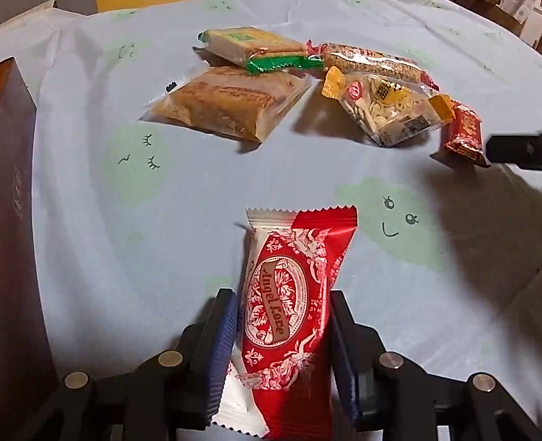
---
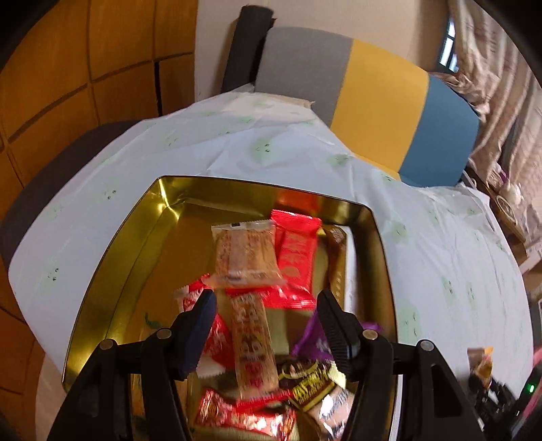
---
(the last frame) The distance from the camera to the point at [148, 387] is 4.4 cm.
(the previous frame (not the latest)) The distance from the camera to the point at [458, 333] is 12.1 cm.
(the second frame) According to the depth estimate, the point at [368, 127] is 73.8 cm from the camera.
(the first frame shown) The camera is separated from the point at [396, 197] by 16.6 cm.
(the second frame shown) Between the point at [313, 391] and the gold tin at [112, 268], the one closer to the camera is the point at [313, 391].
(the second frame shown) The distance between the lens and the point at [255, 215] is 26.8 cm.
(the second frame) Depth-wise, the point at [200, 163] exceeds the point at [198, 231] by 7.9 cm.
